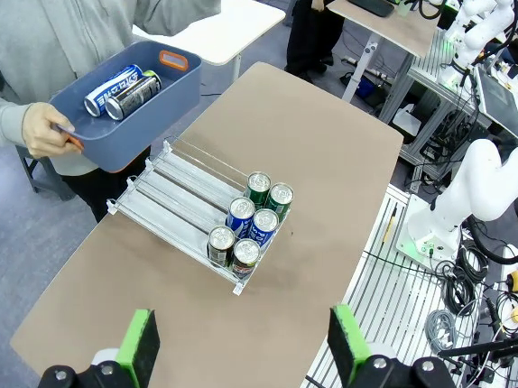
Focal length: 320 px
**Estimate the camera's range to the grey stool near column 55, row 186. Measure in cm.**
161.5 centimetres

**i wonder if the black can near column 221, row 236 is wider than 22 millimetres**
yes

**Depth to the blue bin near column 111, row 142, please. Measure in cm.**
51.6 centimetres

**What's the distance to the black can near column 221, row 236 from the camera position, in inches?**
24.9 inches

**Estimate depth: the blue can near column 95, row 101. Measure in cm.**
56.3 centimetres

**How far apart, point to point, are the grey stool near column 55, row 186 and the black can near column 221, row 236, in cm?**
143.0 centimetres

